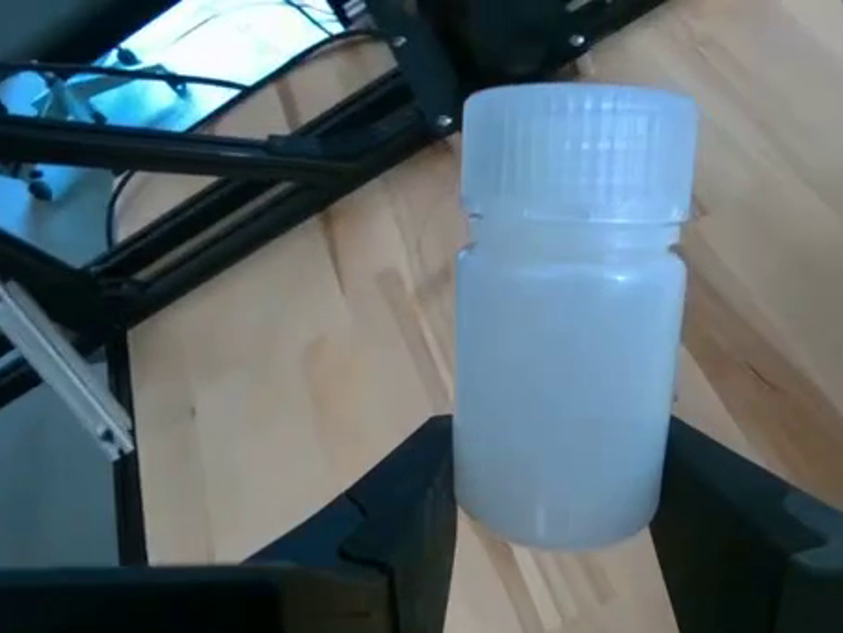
the white bottle est. width (mm) = 33
the white bottle major axis length (mm) = 65
the white bottle depth (mm) = 80
